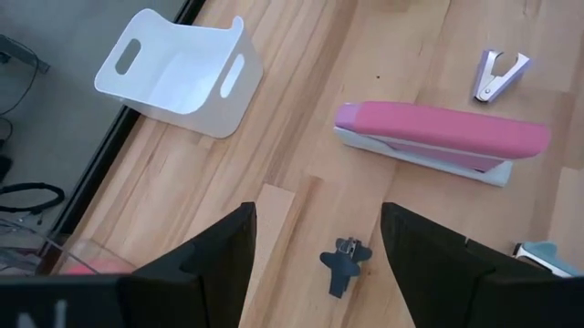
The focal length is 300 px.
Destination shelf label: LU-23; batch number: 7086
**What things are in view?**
White bin, pink stapler, staple remover, small dark object, gripper fingers, wooden table, cables

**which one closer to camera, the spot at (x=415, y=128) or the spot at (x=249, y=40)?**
spot at (x=415, y=128)

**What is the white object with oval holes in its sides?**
It is an open plastic bin.

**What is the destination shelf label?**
The destination shelf label is LU-23.

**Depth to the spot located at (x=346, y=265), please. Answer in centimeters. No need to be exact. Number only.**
26

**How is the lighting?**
Fairly even, slightly dim

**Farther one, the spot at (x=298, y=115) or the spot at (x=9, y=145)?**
spot at (x=9, y=145)

